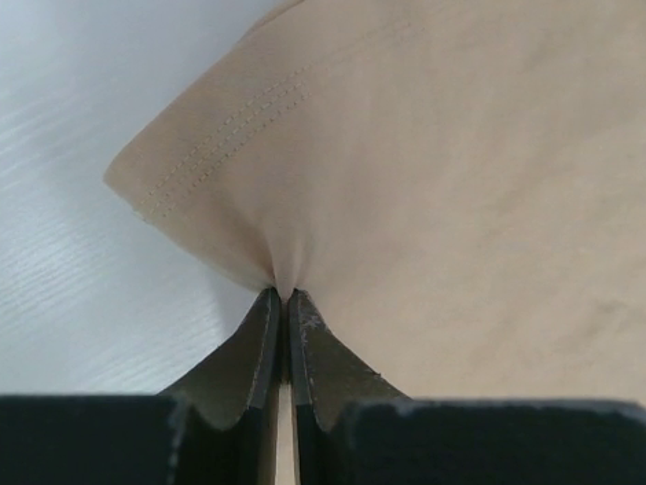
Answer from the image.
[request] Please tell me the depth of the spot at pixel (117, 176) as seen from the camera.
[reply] That's 18.2 cm.
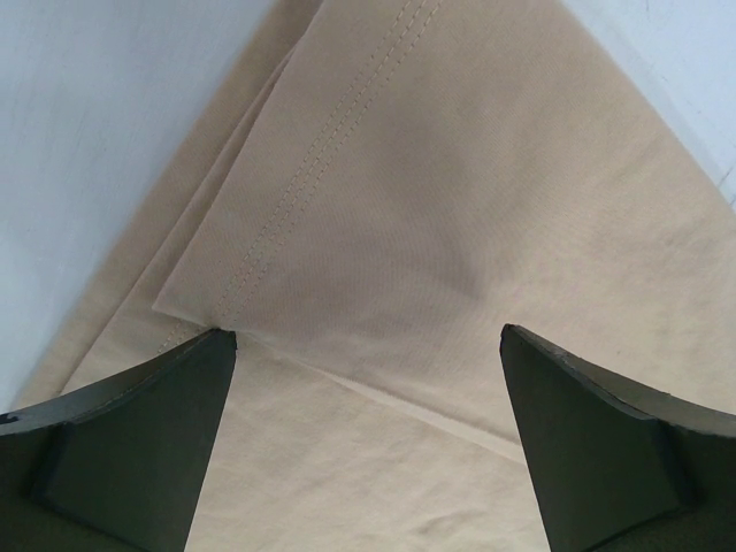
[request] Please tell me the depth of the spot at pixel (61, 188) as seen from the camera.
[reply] That's 12.6 cm.
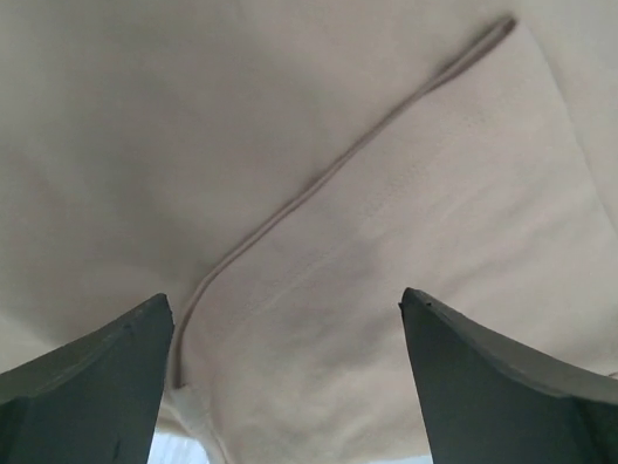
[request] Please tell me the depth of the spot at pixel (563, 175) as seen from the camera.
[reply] That's 19.0 cm.
